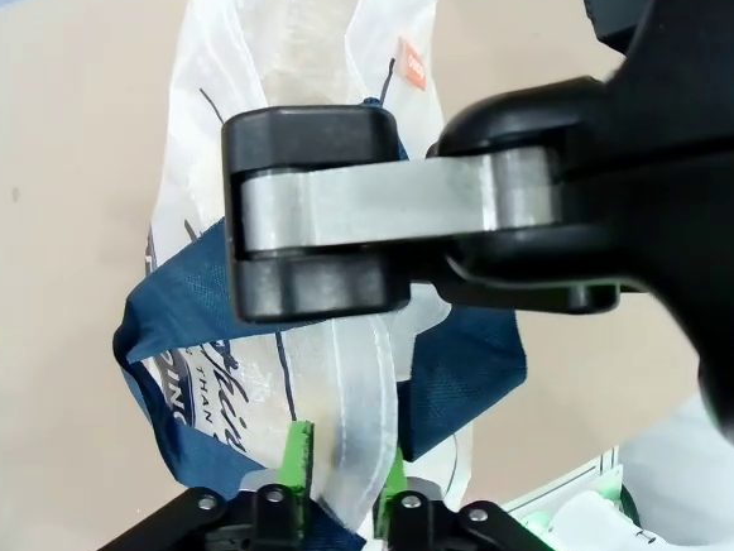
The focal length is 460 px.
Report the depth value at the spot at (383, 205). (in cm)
around 7.2 cm
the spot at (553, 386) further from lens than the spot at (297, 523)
yes
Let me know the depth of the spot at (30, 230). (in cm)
around 30.5 cm
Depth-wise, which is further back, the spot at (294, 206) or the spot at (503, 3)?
the spot at (503, 3)
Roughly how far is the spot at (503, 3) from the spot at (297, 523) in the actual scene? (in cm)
around 46.3 cm
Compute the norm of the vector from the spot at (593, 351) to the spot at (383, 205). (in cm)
around 48.5 cm
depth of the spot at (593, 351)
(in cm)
around 47.3 cm
